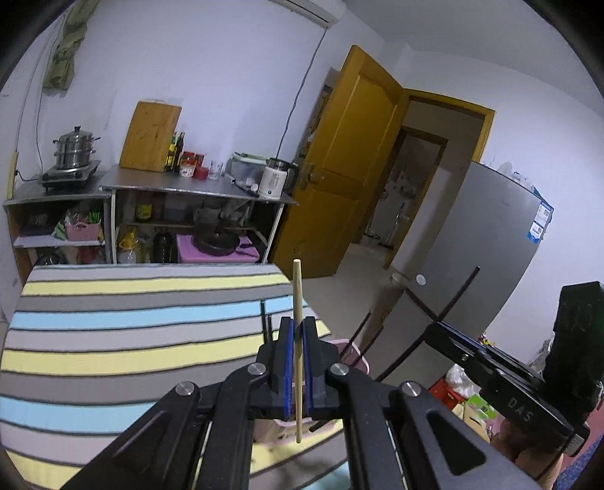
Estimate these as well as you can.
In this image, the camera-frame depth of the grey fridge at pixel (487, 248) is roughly 0.80 m.
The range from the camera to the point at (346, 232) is 2.15 m.
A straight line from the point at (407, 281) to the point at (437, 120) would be 2.31 m long.
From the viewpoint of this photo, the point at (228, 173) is 1.52 m away.
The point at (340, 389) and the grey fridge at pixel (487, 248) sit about 1.12 m from each other.
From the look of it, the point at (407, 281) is 2.85 m from the camera.
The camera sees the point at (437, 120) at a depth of 2.27 m.
